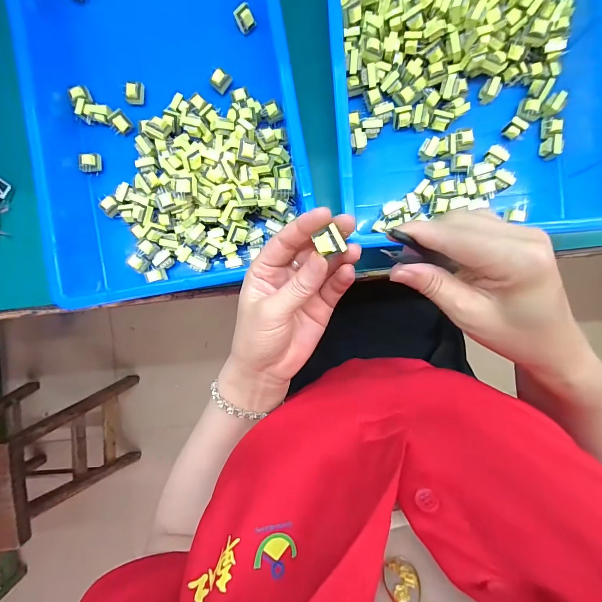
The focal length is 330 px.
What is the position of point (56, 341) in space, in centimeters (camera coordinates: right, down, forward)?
(-83.4, 13.8, 110.7)

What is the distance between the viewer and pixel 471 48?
1.005 ft

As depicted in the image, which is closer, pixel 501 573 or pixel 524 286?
pixel 501 573

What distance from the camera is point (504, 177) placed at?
328 mm

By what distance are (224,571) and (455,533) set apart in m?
0.12

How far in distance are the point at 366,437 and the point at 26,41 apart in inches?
17.47

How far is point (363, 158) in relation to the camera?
13.52 inches

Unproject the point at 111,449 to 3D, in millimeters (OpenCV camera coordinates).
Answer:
(-556, 434, 960)

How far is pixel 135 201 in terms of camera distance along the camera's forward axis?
0.33 m

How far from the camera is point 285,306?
0.23 m

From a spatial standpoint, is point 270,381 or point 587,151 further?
point 587,151

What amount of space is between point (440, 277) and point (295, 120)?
7.42 inches

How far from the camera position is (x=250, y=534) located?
17.8 cm

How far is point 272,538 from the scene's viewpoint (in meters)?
0.18

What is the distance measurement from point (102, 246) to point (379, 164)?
30.8cm

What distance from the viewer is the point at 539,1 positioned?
0.983 ft

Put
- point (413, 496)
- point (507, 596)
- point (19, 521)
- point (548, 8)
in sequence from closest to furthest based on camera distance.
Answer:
point (507, 596)
point (413, 496)
point (548, 8)
point (19, 521)

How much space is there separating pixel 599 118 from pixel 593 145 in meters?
0.02

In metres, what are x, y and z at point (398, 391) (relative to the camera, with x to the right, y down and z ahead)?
(0.069, 0.064, 0.237)

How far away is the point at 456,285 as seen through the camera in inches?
8.23

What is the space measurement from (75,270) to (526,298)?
0.37m

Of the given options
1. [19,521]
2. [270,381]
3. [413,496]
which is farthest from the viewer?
[19,521]

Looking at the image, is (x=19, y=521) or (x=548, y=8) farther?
(x=19, y=521)
